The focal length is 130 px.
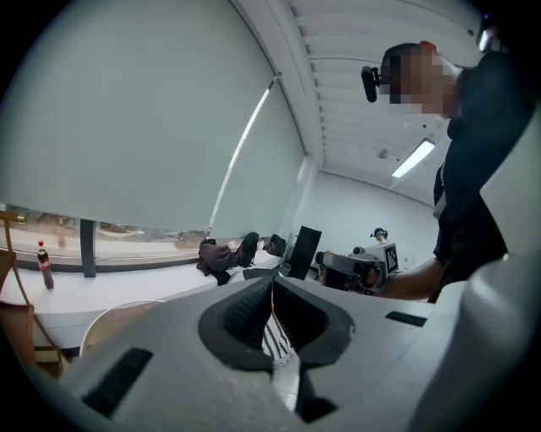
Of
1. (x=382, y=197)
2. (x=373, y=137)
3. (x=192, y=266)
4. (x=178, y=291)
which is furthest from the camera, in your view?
(x=382, y=197)

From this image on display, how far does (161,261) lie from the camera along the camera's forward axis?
0.762m

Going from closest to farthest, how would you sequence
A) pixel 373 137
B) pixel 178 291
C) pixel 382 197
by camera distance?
pixel 178 291 → pixel 373 137 → pixel 382 197

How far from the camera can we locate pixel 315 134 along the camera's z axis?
2036mm

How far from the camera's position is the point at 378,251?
22.0cm

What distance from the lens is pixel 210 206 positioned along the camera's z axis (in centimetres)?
96.2

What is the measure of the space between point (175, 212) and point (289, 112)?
1.894m

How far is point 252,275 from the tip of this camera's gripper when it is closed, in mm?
1179

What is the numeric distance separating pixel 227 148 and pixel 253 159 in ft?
1.174

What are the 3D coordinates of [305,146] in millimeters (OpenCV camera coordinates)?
(712, -1389, 2373)

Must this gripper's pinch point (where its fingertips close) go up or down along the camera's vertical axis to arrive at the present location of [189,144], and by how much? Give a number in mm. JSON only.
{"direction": "up", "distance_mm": 490}

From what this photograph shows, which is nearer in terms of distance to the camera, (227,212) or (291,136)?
(227,212)

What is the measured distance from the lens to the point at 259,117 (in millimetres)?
1105

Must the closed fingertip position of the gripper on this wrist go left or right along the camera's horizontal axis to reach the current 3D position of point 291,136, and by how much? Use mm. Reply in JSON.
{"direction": "right", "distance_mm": 319}

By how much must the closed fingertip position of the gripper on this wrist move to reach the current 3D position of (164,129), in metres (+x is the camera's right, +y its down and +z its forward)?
(-0.583, -0.515, 0.385)

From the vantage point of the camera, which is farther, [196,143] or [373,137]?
[373,137]

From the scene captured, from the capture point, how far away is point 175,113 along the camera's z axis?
0.505m

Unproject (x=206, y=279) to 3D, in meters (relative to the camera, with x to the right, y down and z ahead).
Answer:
(-0.515, 0.529, 0.904)

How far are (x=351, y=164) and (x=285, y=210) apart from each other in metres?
2.133

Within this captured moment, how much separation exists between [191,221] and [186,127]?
0.628 meters

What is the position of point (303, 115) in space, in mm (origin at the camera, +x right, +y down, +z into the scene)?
(499, -1494, 1602)

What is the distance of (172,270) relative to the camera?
814 mm

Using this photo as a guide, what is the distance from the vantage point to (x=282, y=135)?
1.589m

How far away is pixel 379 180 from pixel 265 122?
3247mm

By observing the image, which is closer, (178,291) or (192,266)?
(178,291)

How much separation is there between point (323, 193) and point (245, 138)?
9.131 ft

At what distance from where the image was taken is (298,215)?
9.013 ft
